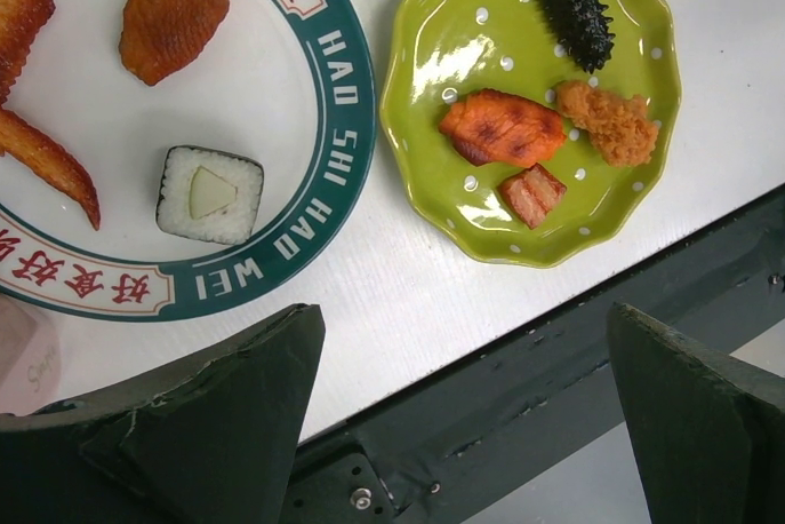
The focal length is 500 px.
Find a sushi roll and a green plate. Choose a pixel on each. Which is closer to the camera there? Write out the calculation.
Sushi roll: pixel (209, 197), depth ≈ 22.3 cm
Green plate: pixel (475, 42), depth ≈ 27.3 cm
Depths: 22.3 < 27.3
Closer: sushi roll
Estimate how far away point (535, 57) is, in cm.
28.9
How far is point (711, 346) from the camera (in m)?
0.442
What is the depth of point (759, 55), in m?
0.369
